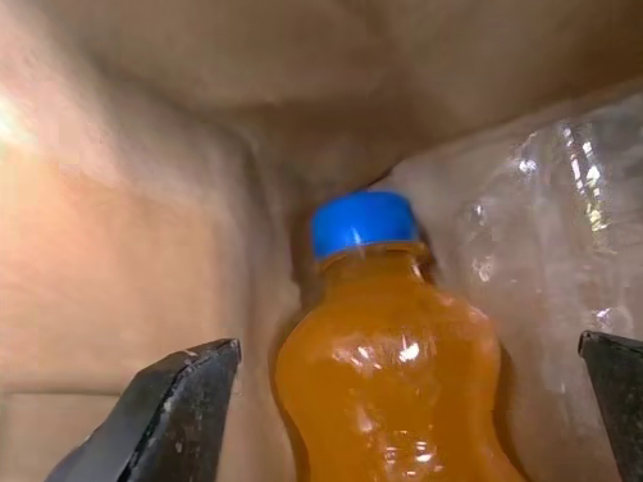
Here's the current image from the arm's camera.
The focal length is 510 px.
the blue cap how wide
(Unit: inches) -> ~0.6 inches
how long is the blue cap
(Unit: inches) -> ~1.1 inches
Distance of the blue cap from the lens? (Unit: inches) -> ~5.1 inches
